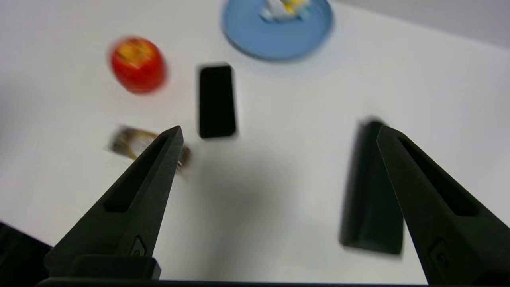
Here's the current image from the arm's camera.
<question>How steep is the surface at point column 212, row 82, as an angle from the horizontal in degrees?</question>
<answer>2</answer>
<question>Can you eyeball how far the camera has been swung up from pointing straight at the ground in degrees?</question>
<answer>25</answer>
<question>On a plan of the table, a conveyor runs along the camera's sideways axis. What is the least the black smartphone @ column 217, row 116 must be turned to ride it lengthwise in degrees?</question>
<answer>85</answer>
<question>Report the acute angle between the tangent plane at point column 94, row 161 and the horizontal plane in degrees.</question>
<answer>0</answer>
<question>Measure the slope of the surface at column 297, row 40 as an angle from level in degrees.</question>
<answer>6</answer>
